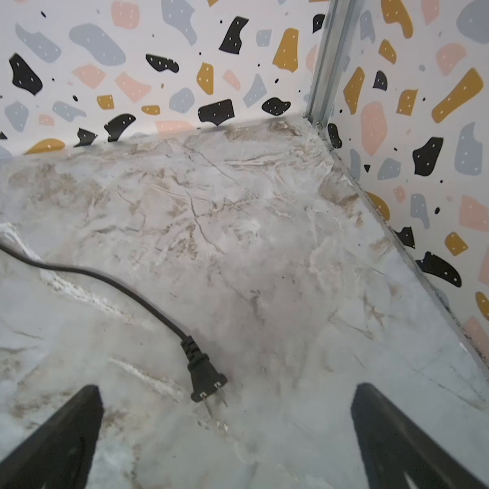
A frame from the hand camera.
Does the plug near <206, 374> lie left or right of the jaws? left
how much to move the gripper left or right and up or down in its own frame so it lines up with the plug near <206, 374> left 1.8 cm, then down 8.9 cm
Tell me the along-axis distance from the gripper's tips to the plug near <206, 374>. approx. 8.2 cm
